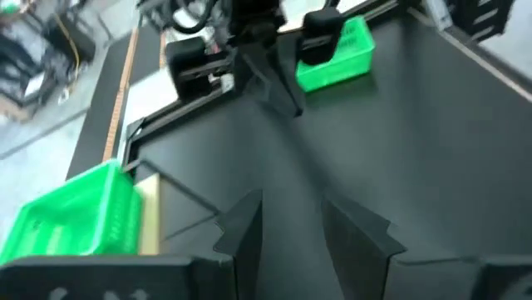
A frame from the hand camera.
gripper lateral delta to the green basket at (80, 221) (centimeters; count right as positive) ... -26.5
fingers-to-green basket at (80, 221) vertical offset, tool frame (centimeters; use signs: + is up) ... -15.5
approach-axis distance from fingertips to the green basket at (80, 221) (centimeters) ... 20.9
